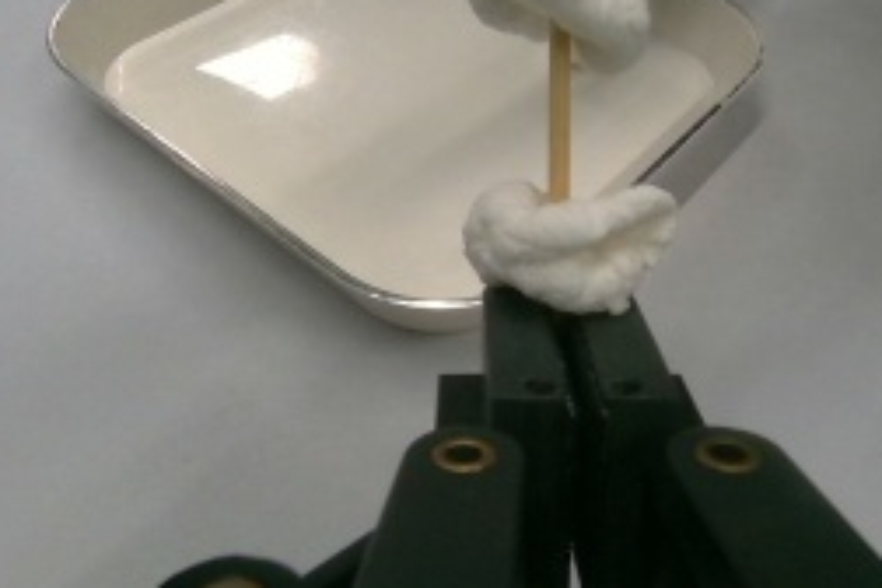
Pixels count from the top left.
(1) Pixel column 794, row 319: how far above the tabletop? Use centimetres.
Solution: 0.0cm.
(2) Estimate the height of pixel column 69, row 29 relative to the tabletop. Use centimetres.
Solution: 1.6cm.
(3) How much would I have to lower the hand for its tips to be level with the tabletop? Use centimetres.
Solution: 4.1cm.
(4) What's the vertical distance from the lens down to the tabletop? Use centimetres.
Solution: 13.4cm.
